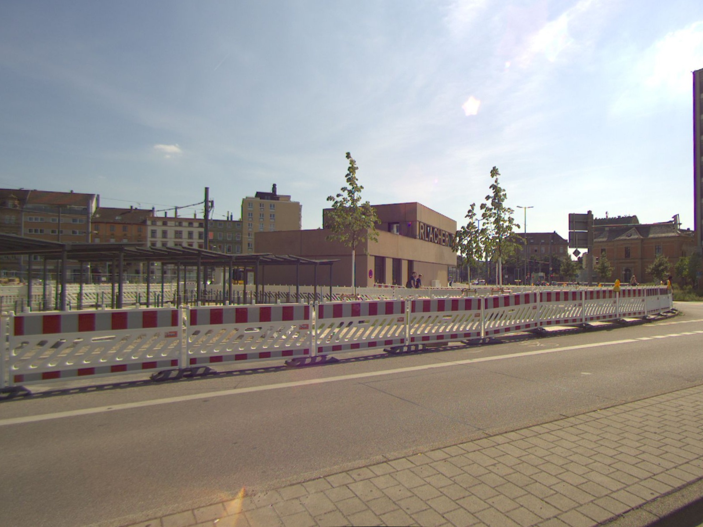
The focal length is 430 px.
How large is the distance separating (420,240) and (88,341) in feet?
93.1

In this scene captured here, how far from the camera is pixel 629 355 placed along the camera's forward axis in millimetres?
7488

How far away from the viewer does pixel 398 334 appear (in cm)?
907

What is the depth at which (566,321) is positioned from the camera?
12.3 m

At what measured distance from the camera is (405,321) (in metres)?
14.0

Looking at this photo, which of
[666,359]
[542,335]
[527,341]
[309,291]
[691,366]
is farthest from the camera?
[309,291]

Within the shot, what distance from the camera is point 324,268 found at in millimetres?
28722

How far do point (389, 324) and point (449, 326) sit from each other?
197 centimetres

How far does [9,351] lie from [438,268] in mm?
35767

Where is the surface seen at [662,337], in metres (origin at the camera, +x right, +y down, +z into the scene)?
(7.20, 1.63, 9.53)

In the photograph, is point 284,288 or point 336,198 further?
point 284,288

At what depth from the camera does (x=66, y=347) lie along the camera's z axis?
918 centimetres

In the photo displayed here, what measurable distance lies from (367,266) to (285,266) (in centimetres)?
625

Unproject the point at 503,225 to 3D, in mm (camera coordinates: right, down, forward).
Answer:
(6063, -1438, 16832)

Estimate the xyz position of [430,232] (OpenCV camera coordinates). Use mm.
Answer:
(7376, -2760, 39603)

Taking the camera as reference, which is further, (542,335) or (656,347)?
(542,335)

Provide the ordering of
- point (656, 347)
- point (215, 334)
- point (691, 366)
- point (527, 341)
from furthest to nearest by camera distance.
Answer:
1. point (215, 334)
2. point (527, 341)
3. point (656, 347)
4. point (691, 366)

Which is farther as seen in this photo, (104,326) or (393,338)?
(393,338)

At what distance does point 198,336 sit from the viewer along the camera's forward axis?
10.7 meters

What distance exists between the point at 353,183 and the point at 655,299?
12605 millimetres

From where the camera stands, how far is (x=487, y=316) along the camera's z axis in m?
14.9

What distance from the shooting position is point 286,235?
30.2 metres

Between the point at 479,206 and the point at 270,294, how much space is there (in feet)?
45.9
